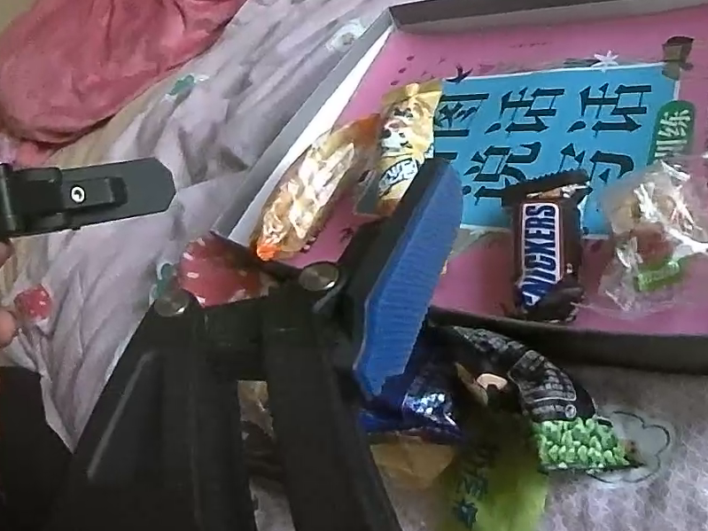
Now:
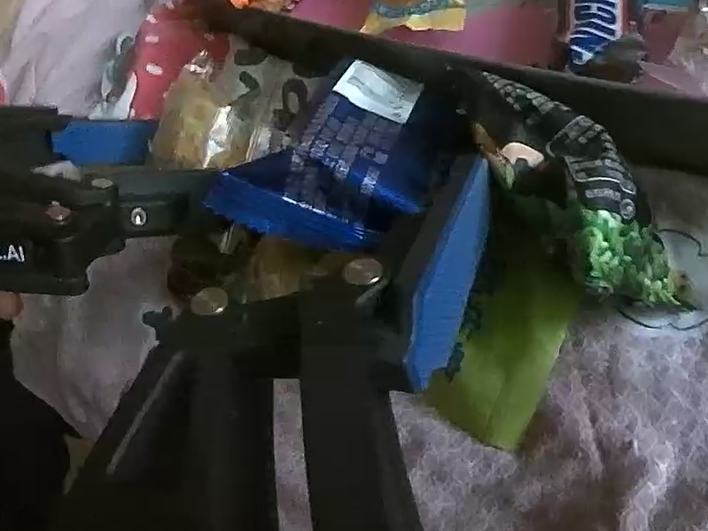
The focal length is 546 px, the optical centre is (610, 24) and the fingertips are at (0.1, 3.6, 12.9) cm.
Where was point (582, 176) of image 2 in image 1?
[530, 399]
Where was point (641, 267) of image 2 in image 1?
[590, 445]
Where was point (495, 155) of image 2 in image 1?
[473, 384]
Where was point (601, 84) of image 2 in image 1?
[542, 326]
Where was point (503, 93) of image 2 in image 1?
[471, 341]
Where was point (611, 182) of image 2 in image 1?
[552, 399]
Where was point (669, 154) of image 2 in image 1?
[608, 358]
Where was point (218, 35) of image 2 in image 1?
[250, 272]
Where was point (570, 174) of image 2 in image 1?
[522, 398]
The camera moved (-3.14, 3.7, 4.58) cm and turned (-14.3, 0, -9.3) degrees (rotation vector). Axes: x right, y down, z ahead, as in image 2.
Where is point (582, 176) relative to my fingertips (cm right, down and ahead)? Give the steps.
In image 1: (530, 399)
Lens distortion: too large to triangulate
Depth by eye ≈ 11.0 cm
Right of the camera = (x - centre x) · depth / focal length = (582 - 610) · 11.0 / 546 = -0.6 cm
Down from the camera = (y - centre y) · depth / focal length = (176 - 24) · 11.0 / 546 = 3.1 cm
Offset = (right, down, depth) - fingertips = (-0.6, 3.1, 11.0) - (0.1, 3.6, 12.9) = (-0.7, -0.5, -1.9) cm
Is that point where the fingertips would close? yes
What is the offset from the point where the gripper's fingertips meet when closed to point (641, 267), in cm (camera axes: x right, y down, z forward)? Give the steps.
In image 1: (590, 445)
Lens distortion: too large to triangulate
Depth by eye ≈ 11.2 cm
Right of the camera ≈ 0.7 cm
Down from the camera ≈ 5.4 cm
Offset = (right, down, depth) - fingertips = (0.7, 5.4, 11.2) - (0.1, 3.6, 12.9) = (0.6, 1.8, -1.7) cm
Is that point where the fingertips would close? maybe
